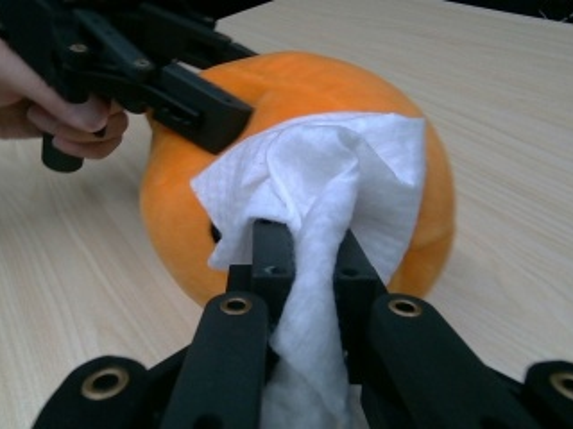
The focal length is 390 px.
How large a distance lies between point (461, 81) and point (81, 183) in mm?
335

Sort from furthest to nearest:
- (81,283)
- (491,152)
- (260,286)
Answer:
1. (491,152)
2. (81,283)
3. (260,286)

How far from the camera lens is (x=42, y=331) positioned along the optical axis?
196 mm

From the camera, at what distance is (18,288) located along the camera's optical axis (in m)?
0.217

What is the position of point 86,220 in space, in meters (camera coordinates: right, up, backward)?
(-0.137, -0.004, -0.257)

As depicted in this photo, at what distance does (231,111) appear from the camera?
13.1 cm

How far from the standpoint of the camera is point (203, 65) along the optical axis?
0.202m

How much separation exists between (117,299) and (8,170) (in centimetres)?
18.9

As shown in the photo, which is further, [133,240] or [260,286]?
[133,240]

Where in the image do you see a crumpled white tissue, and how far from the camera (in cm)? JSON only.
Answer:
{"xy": [316, 179], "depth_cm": 9.4}

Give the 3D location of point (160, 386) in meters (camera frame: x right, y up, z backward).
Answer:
(-0.020, -0.027, -0.060)

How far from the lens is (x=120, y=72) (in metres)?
0.144

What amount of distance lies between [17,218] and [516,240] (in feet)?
1.053

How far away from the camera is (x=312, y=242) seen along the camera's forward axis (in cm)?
8.4

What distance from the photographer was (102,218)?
0.257 m

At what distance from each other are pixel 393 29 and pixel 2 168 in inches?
16.91

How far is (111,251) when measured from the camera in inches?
9.25

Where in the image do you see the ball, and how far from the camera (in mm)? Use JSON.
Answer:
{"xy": [299, 88], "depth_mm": 145}

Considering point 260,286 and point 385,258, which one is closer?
point 260,286
